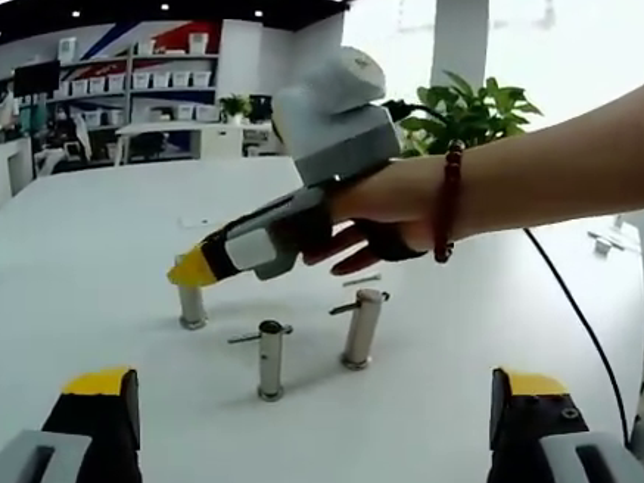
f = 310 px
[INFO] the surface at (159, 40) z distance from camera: 3957 mm
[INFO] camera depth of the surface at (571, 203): 132 mm
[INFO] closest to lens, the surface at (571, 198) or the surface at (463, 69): the surface at (571, 198)
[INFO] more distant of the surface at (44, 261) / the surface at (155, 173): the surface at (155, 173)
